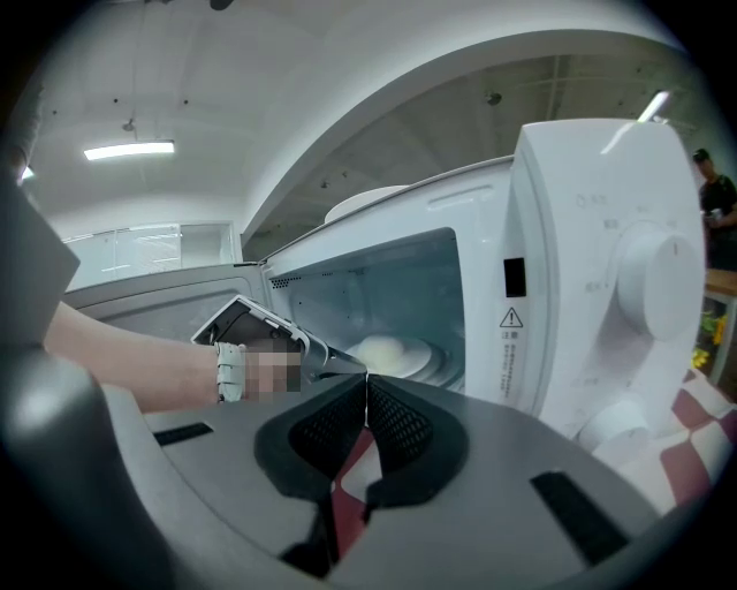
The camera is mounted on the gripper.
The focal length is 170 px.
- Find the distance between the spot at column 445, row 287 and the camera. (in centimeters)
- Roughly 34.9 cm.
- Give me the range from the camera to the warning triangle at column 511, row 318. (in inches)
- Roughly 3.4 in.
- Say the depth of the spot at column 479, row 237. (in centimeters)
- Looks like 9.0 cm.
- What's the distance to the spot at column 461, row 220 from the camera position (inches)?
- Its depth is about 3.7 in.
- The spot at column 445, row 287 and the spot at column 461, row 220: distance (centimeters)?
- Straight line: 27.7 cm.
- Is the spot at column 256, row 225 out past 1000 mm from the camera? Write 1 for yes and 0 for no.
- 1
